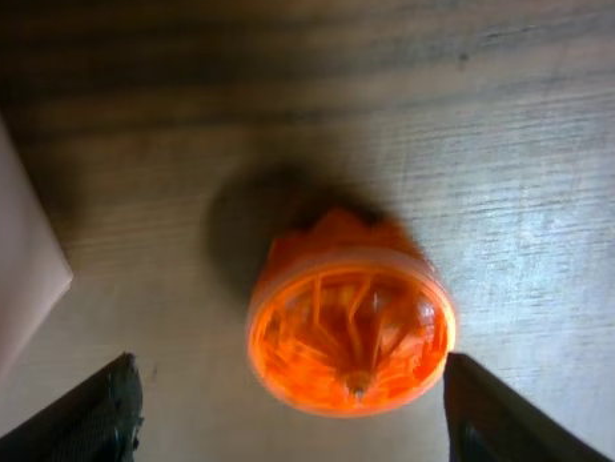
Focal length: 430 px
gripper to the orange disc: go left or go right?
right

